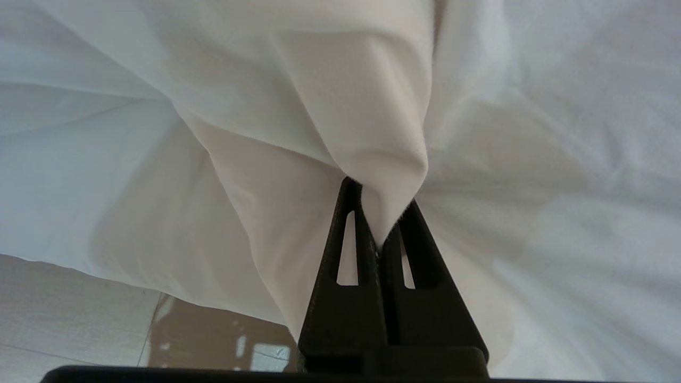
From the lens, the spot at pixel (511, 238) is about 13.8cm away.
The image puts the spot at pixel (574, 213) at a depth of 13.3cm.
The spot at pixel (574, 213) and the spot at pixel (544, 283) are 3.1cm apart.
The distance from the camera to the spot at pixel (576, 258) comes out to 13.5cm.
